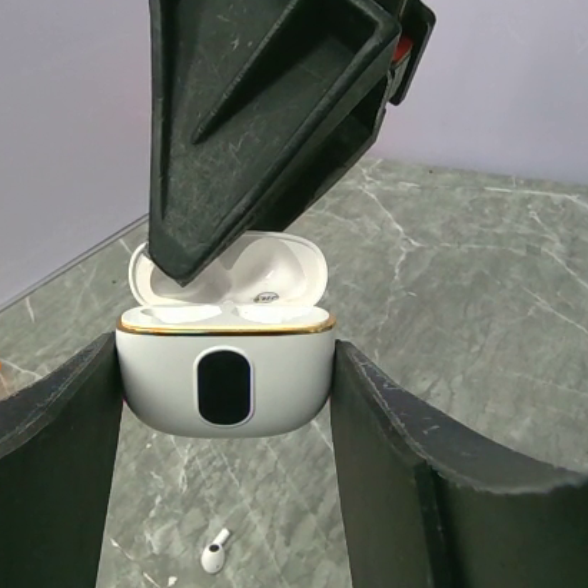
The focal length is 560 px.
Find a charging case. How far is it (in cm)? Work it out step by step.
Location: (225, 397)
Edges: (116, 334), (334, 334)
Span in pixels = 334 − 116 = 218 px
Actual span ≈ 5.1 cm
Depth = focal length × actual span ÷ span in pixels = 560 × 5.1 ÷ 218 = 13.1 cm
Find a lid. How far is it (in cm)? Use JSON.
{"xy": [256, 265], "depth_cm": 15.4}
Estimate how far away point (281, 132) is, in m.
0.137
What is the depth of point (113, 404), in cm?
13.1
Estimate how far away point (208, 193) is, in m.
0.138
